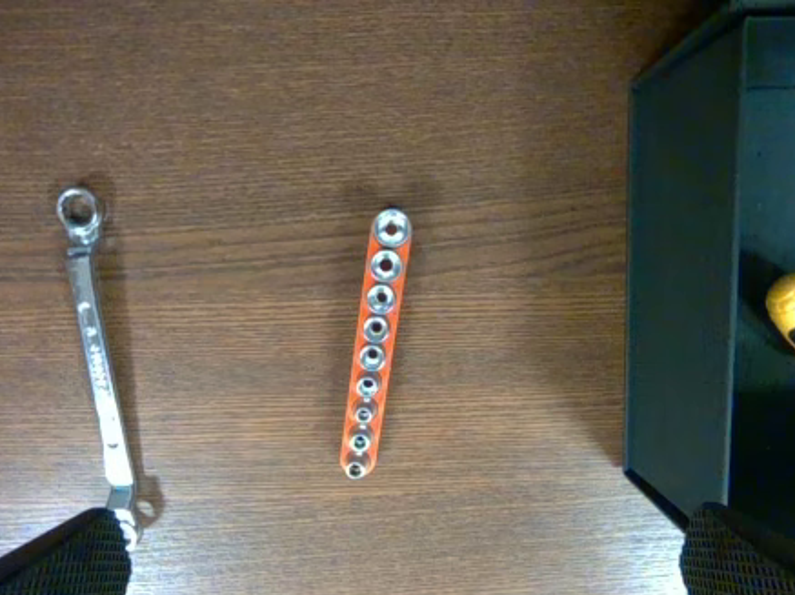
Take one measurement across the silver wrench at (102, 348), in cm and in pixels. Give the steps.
True size ≈ 16.6 cm
Edge pixels: (76, 189), (135, 544)
Apparent size = sqrt((135 - 76)^2 + (544 - 189)^2) = 360 px
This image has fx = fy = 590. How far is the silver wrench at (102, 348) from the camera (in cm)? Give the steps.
Distance = focal length * true size / apparent size = 590 * 16.6 / 360 = 27.2 cm
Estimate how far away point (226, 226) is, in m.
0.267
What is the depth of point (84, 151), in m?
0.262
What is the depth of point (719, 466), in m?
0.200
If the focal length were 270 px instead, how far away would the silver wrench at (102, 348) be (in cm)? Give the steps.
Distance = focal length * true size / apparent size = 270 * 16.6 / 360 = 12.4 cm
